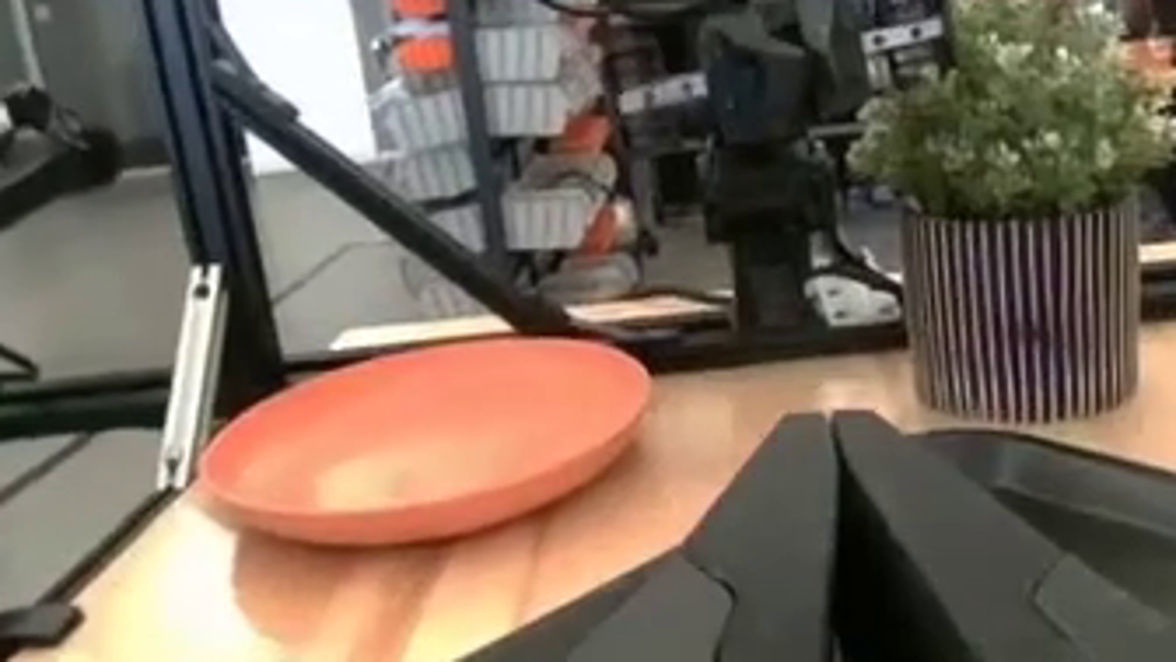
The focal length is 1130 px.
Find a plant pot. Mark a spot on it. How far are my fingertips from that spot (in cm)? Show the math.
Where the fingertips would meet: pixel (824, 453), depth ≈ 10.9 cm
Plant pot: pixel (1023, 288), depth ≈ 57.4 cm
Ahead = object depth - fingertip depth = 57.4 - 10.9 = 46.5 cm
Right of the fingertips ≈ 14.7 cm
Down from the fingertips ≈ -0.4 cm
Total distance = √(ahead² + right² + down²) = √(46.5² + 14.7² + (-0.4)²) = 48.8 cm
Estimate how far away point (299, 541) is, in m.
0.562
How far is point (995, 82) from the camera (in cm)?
55.1
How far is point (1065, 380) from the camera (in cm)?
58.8
